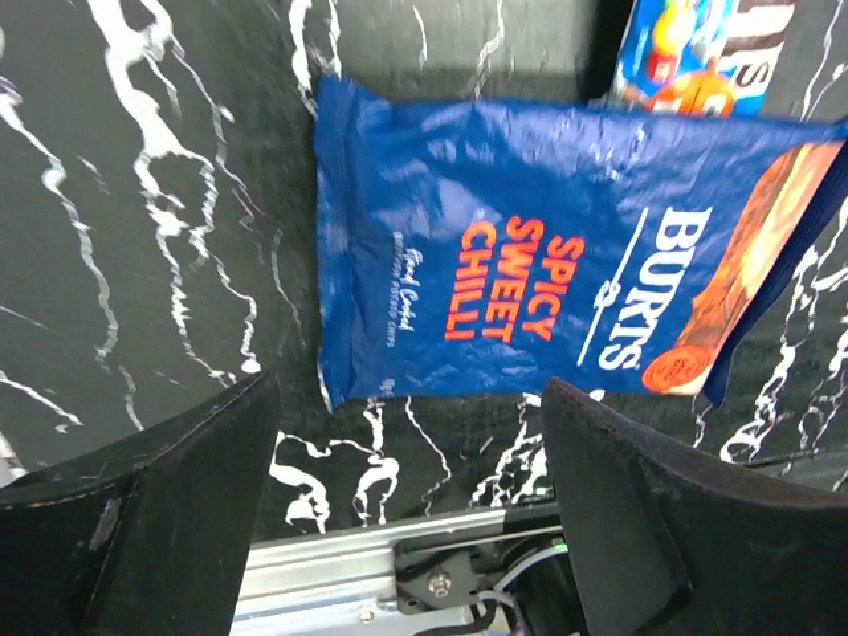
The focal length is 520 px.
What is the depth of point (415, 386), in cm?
23.0
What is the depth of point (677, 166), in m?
0.170
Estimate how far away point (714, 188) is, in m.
0.177
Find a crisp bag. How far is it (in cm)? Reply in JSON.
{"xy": [510, 244], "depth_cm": 18.6}
